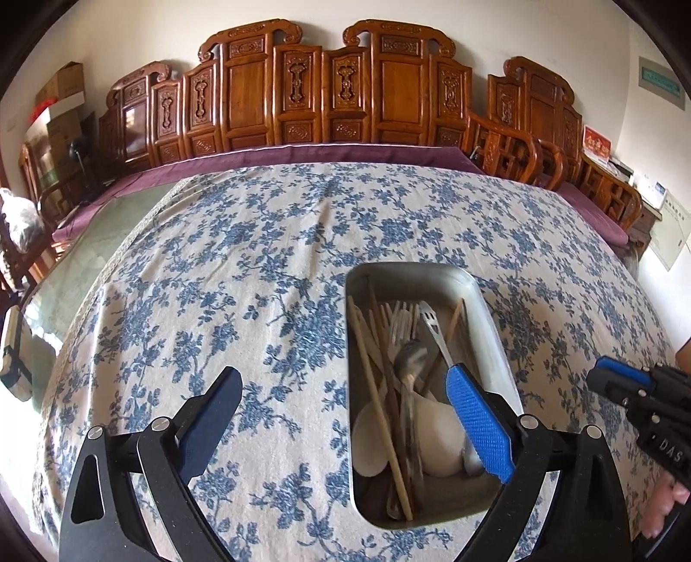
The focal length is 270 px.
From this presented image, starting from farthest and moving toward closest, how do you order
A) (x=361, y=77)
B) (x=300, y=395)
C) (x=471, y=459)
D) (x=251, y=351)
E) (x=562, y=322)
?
(x=361, y=77) → (x=562, y=322) → (x=251, y=351) → (x=300, y=395) → (x=471, y=459)

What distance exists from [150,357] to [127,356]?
3.8 centimetres

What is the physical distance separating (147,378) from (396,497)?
24.8cm

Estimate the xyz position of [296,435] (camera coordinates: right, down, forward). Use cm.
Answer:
(-3.7, 10.9, 18.4)

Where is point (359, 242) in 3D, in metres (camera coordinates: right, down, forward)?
(0.020, -0.069, 0.346)

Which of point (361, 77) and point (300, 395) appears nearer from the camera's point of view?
point (300, 395)

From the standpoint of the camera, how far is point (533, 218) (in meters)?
0.433

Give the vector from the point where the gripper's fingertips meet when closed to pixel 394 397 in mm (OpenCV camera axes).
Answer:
(38, 43, 59)

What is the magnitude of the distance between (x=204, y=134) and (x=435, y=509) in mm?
1472

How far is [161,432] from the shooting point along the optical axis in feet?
0.199

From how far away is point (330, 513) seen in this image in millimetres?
141

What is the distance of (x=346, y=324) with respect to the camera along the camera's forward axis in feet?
0.631

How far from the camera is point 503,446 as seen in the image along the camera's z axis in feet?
0.204

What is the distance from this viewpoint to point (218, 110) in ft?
3.053

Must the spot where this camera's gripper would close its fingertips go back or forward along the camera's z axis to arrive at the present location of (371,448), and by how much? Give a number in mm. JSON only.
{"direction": "forward", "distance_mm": 29}

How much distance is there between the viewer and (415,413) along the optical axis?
0.177 meters

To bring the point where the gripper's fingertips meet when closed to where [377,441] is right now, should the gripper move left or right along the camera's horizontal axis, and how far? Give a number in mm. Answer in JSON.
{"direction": "right", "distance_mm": 23}

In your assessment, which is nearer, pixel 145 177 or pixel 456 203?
pixel 456 203

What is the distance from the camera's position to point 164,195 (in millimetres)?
488

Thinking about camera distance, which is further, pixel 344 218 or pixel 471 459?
pixel 344 218

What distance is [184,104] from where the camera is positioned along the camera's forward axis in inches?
34.90

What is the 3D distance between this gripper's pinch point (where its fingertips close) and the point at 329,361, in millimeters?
103

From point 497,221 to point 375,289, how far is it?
313mm

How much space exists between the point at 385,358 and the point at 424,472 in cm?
10.0

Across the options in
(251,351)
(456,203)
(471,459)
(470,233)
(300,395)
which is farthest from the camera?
(456,203)

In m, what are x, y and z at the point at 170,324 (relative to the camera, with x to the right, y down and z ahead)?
(-0.196, 0.034, 0.250)

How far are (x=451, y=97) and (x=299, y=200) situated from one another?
3.475 feet
